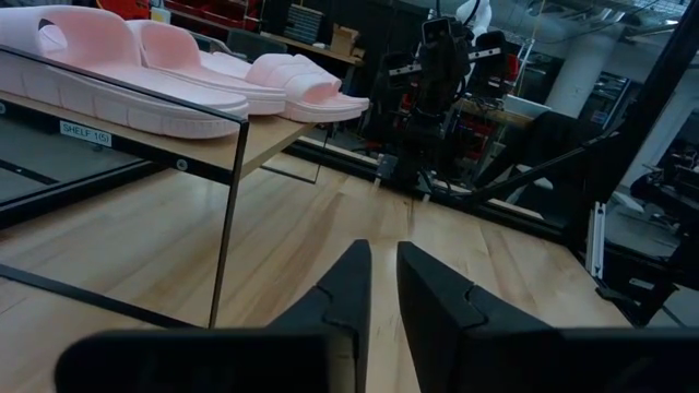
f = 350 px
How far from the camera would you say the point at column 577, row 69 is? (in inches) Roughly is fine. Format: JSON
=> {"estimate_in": 157}
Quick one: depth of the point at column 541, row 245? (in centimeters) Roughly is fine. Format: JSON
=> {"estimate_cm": 68}
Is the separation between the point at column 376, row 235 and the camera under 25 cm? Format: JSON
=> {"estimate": false}
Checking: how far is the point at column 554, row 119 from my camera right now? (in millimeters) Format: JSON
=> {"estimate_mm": 2235}
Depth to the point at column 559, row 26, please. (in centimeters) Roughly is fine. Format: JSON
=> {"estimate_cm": 389}
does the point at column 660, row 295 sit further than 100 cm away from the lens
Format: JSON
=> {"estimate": false}
